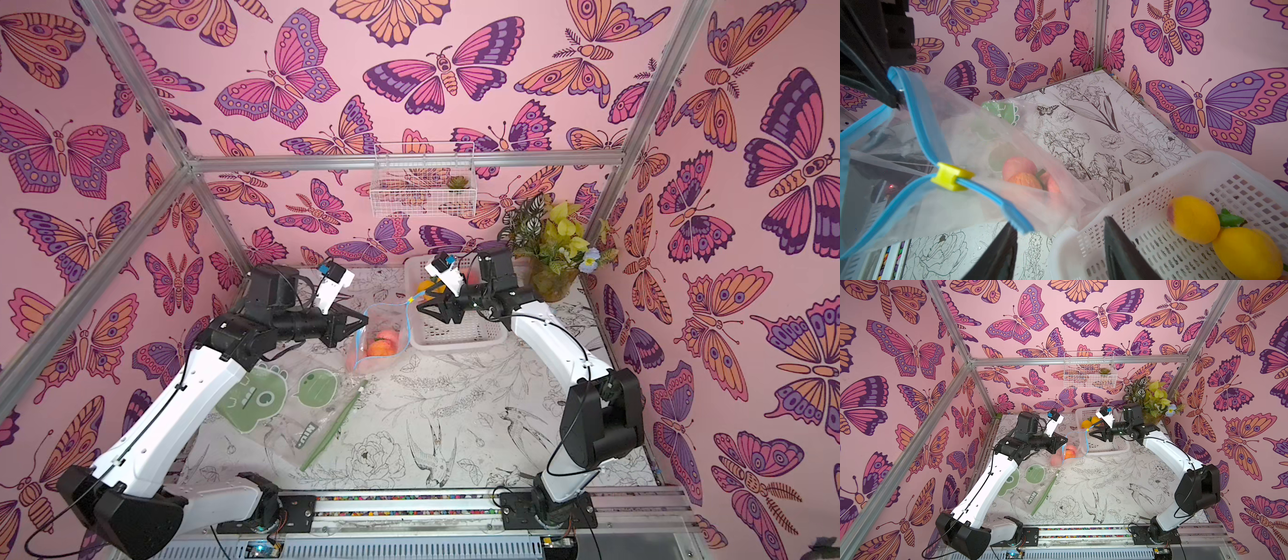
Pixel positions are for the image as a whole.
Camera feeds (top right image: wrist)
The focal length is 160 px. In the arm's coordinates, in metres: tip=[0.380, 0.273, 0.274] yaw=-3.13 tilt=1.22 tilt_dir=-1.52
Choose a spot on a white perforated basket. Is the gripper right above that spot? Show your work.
White perforated basket: at (1204, 165)
Where the gripper would land: (1075, 271)
Gap right in the image ≈ 0.244 m
Gap up in the image ≈ 0.137 m
Image right, in the arm's axes = (cos(yaw), sin(yaw)) = (cos(-3.13), sin(-3.13)) = (-1.000, -0.012)
Image up, in the arm's axes = (-sin(yaw), cos(yaw)) = (0.012, -1.000)
Move = gap right · image right + gap up · image up = 0.244 · (-1.000, -0.012) + 0.137 · (0.012, -1.000) = (-0.242, -0.140) m
Target = tip + move = (0.380, 0.273) + (-0.242, -0.140) = (0.138, 0.133) m
Distance to move = √((-0.242)² + (-0.140)²) = 0.280 m
Lined up (within 0.02 m)? 0.280 ≥ 0.02, so no
